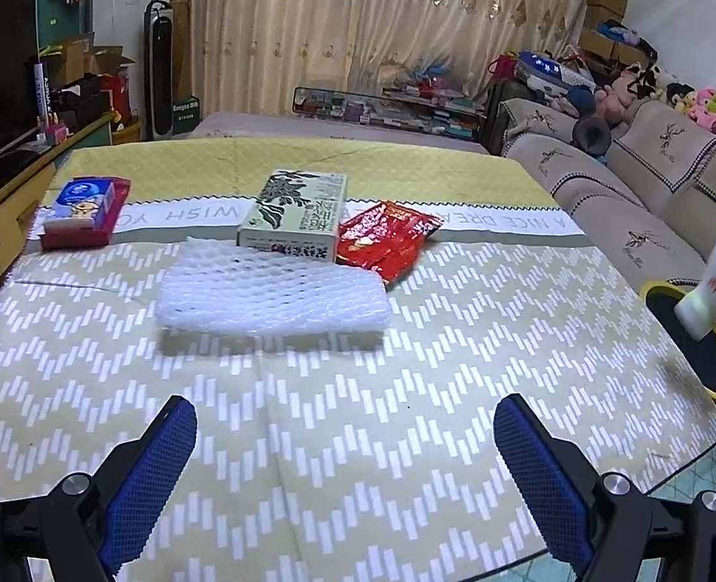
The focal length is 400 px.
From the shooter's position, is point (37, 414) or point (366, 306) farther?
point (366, 306)

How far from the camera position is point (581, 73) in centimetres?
214.4

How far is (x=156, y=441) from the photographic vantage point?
81 millimetres

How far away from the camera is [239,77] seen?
2.522m

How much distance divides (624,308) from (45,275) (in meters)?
0.535

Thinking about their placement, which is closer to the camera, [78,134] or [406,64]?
[78,134]

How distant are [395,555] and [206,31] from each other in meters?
3.100

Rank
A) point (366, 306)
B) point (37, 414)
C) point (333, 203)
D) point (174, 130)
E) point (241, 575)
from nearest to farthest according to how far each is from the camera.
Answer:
1. point (241, 575)
2. point (37, 414)
3. point (366, 306)
4. point (333, 203)
5. point (174, 130)

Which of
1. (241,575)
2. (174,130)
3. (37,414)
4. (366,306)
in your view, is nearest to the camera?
(241,575)

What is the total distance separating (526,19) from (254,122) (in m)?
2.146

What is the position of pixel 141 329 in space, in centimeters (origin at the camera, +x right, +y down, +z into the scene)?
(-14.1, 2.5, 22.9)

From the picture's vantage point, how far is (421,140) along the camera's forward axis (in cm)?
232.0

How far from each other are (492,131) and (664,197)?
1221mm

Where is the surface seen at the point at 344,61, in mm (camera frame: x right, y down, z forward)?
(-86, -1705, 2593)

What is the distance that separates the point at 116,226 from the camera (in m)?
0.310

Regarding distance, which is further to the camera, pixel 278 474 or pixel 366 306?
pixel 366 306

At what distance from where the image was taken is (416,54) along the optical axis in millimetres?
2543

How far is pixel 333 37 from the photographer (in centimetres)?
247.5

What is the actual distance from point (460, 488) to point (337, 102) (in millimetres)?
2703

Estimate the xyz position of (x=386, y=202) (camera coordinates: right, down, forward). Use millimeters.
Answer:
(29, -88, 389)

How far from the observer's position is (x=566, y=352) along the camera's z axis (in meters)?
0.281

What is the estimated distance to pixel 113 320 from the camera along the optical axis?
22.8 cm

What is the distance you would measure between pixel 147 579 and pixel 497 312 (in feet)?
0.972
